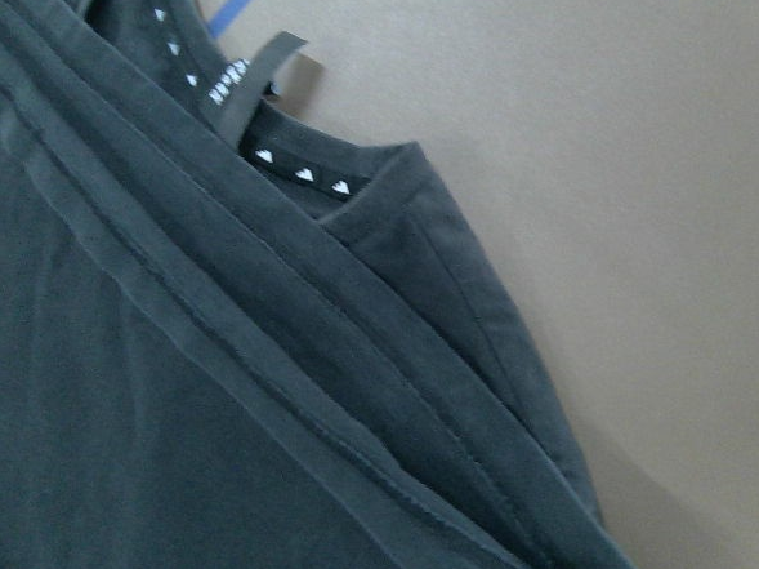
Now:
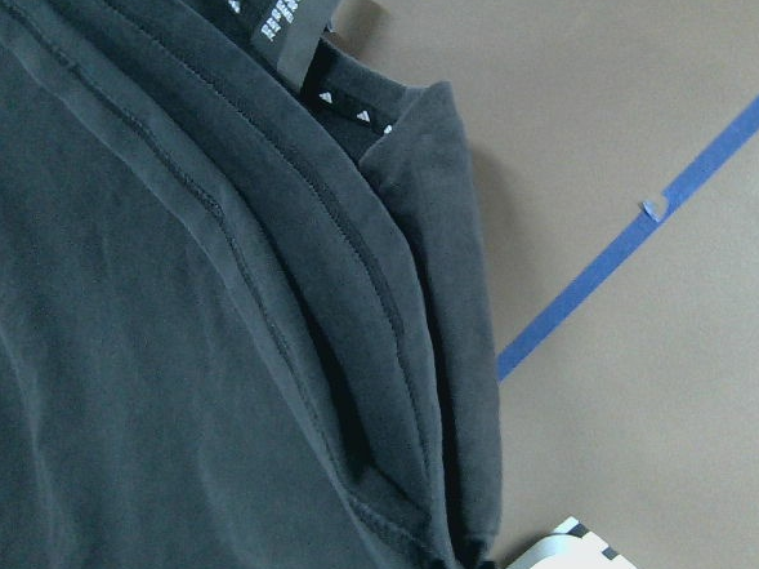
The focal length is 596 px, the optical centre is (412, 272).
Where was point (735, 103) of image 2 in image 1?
out of view
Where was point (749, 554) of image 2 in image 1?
out of view
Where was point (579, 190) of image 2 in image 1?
out of view
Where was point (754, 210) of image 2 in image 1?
out of view
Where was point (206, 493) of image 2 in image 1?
out of view
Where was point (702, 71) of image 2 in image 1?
out of view
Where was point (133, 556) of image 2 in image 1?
out of view
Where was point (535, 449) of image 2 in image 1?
out of view
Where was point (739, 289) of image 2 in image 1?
out of view
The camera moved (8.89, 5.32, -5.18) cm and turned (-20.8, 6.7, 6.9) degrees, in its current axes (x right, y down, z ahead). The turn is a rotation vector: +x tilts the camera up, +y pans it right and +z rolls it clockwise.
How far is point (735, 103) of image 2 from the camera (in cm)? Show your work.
In image 1: out of view, so can't triangulate
Depth by eye ≈ 24.5 cm
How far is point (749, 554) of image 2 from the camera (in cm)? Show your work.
In image 1: out of view, so can't triangulate
Depth by eye ≈ 29.2 cm
